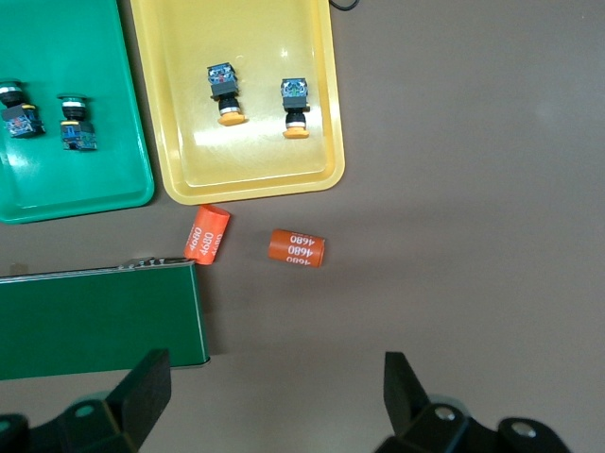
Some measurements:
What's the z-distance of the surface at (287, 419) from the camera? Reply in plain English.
The surface at (287, 419) lies at roughly 0.625 m from the camera.

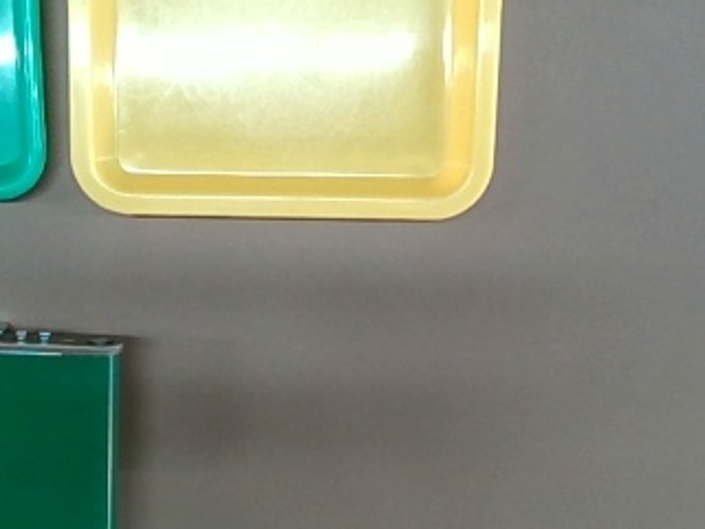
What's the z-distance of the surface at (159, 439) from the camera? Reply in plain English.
The surface at (159, 439) lies at roughly 0.575 m from the camera.

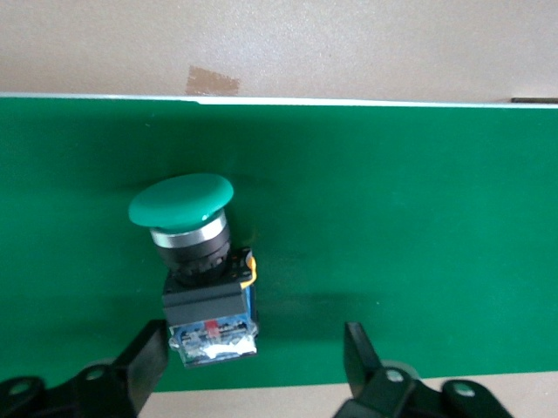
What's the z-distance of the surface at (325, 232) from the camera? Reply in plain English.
The surface at (325, 232) lies at roughly 0.155 m from the camera.

